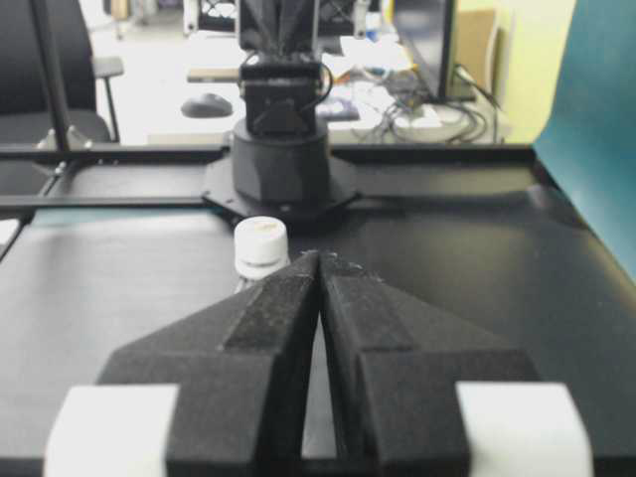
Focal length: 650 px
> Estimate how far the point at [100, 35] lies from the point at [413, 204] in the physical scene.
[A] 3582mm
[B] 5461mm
A
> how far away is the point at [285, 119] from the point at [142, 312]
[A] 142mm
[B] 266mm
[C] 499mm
B
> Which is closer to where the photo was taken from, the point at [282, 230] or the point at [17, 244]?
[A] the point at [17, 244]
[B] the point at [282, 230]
B
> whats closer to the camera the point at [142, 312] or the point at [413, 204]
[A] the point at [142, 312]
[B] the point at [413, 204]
A
